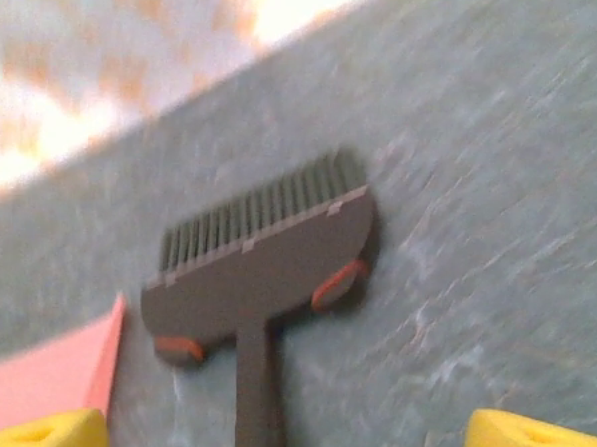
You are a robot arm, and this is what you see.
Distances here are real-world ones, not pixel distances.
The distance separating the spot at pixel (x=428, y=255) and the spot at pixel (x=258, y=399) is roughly 10.9cm.
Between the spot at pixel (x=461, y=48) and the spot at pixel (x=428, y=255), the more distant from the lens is the spot at pixel (x=461, y=48).
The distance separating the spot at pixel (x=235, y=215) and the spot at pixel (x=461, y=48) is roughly 19.5cm.
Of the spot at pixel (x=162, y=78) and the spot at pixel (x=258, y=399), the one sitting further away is the spot at pixel (x=162, y=78).
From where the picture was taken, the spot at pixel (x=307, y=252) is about 28.1cm away.
